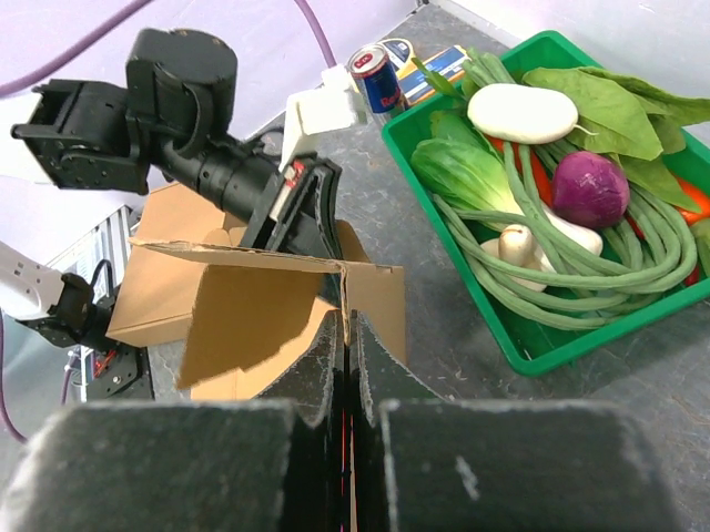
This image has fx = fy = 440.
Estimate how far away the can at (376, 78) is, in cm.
55.0
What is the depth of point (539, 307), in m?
0.38
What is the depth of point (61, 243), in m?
0.88
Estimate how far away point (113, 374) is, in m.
0.64
